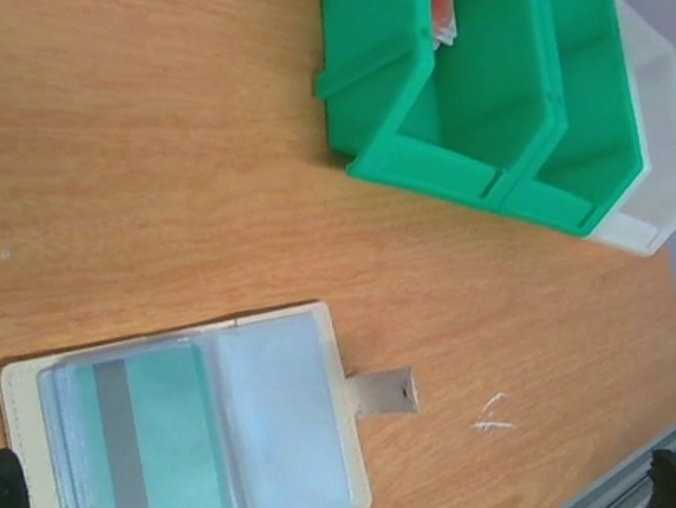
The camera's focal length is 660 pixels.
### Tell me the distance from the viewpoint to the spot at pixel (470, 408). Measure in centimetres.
40.2 centimetres.

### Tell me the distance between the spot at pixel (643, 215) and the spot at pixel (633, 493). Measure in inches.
9.1 inches.

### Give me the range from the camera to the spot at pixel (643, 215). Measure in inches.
22.3 inches.

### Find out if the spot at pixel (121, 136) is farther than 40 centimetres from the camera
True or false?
False.

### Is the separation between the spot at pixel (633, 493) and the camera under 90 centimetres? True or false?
True.

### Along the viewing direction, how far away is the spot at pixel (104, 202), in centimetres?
26.4 centimetres.

